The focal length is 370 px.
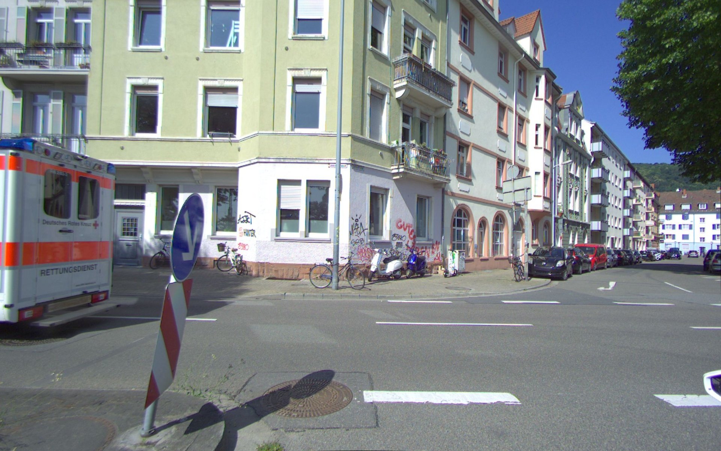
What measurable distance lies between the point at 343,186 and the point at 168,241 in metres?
11.1

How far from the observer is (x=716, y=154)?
2383 centimetres

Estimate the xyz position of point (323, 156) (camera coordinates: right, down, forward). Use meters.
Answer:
(-1.43, -2.49, 13.31)

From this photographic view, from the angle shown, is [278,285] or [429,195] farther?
[429,195]

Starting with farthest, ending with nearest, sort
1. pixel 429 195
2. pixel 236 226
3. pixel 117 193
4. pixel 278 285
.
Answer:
pixel 429 195
pixel 236 226
pixel 278 285
pixel 117 193

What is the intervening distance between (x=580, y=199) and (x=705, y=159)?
11248 mm

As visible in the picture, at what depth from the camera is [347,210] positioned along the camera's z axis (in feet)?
43.8

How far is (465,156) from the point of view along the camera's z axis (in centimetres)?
2010

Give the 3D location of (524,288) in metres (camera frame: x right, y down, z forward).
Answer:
(5.65, 2.01, 12.91)

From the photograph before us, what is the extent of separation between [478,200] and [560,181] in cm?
1680

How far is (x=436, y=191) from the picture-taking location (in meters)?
17.8

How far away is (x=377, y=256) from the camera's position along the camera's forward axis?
13456 millimetres

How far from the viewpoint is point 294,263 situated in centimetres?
1329

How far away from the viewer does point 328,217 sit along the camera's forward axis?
13.3 meters

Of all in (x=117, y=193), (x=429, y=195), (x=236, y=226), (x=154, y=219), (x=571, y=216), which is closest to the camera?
(x=154, y=219)

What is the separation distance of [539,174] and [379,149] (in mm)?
16900

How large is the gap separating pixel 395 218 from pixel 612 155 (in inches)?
2010

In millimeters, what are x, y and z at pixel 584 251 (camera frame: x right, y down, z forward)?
(13685, 1388, 22886)

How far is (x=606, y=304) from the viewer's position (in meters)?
9.31

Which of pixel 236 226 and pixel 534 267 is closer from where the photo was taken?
pixel 236 226

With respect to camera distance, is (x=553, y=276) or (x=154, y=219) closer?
(x=154, y=219)

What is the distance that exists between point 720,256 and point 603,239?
87.6 feet

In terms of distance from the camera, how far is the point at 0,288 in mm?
5032
